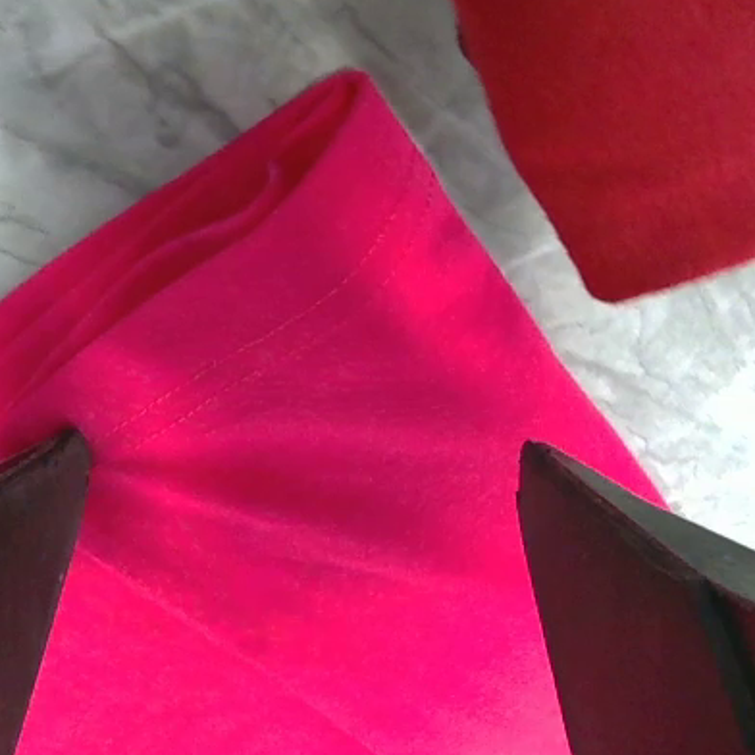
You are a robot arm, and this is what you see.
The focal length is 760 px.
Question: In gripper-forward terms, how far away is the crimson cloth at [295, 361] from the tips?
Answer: 16 mm

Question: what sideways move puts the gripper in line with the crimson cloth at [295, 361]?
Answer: 1 mm left

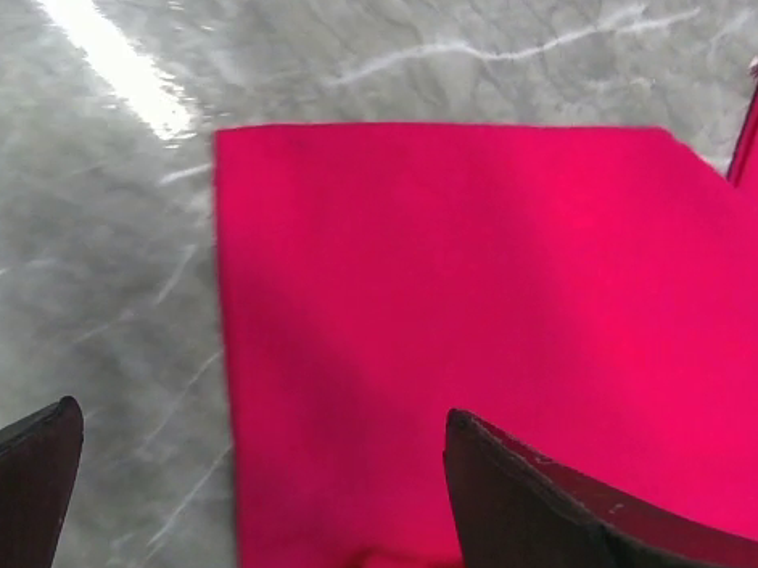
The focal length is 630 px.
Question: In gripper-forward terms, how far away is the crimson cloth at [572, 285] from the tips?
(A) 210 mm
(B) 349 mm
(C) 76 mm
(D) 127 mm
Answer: C

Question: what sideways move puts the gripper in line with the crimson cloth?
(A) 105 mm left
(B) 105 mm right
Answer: B

